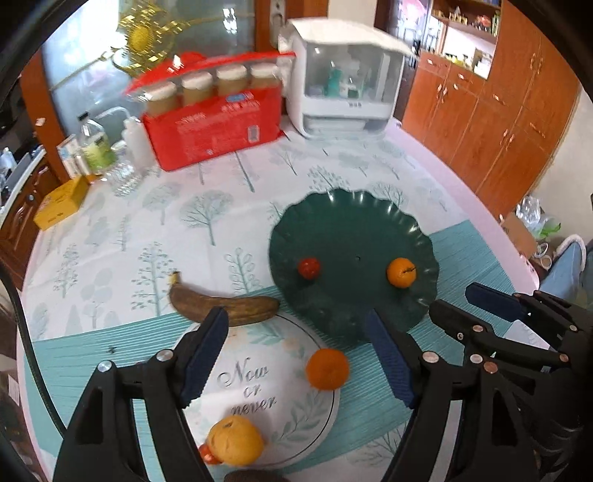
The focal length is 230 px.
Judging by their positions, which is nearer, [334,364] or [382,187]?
[334,364]

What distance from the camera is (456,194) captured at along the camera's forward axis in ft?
1.394

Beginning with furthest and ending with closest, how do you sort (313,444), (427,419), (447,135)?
(447,135), (313,444), (427,419)

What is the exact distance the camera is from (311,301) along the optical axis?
0.263 meters

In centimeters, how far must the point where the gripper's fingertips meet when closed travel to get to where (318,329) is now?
14.3

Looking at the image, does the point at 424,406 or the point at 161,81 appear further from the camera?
the point at 161,81

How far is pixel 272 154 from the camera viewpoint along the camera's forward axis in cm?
45.7

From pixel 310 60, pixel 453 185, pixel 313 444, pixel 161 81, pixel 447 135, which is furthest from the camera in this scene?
pixel 447 135

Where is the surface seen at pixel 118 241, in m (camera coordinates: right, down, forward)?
(-0.314, -0.017, 0.315)

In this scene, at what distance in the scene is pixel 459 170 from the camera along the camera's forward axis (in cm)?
146.8

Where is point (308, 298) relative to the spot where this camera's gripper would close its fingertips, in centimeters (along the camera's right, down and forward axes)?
(1.6, 2.1, 13.6)

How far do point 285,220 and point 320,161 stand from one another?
0.203 metres

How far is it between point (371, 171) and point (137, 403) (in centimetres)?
56.3

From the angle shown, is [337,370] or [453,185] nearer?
[337,370]

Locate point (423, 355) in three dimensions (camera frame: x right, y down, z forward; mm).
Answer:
(49, 40, 71)

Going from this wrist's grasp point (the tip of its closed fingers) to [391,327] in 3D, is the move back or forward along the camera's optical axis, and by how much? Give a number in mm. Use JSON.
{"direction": "back", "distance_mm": 39}

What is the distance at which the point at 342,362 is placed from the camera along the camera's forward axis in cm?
20.7

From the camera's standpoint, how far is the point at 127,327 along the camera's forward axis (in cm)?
23.8

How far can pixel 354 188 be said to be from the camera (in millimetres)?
403

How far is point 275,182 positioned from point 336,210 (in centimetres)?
12.9

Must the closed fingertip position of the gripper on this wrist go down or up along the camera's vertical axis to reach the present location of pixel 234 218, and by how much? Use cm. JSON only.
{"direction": "up", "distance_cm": 8.7}

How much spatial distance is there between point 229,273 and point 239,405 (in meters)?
0.169

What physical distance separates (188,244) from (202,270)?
0.056 metres

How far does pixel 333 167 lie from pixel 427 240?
23.8cm

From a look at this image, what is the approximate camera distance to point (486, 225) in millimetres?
377

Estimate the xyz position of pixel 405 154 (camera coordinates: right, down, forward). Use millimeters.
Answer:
(283, -248, 498)

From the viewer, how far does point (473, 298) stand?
14.2cm
